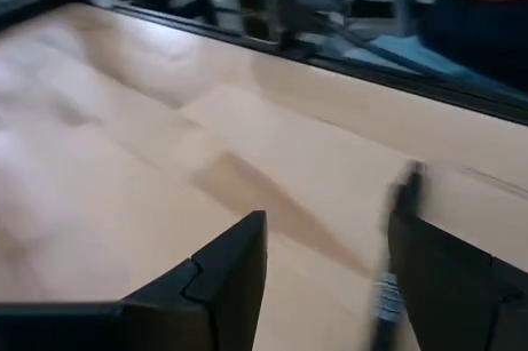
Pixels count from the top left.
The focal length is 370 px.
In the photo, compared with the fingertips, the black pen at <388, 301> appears lower.
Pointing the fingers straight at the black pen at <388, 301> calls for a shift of 0.02 m to the right and 0.04 m down.
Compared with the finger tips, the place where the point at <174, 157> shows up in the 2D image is higher.
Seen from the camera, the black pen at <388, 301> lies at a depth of 0.14 m.
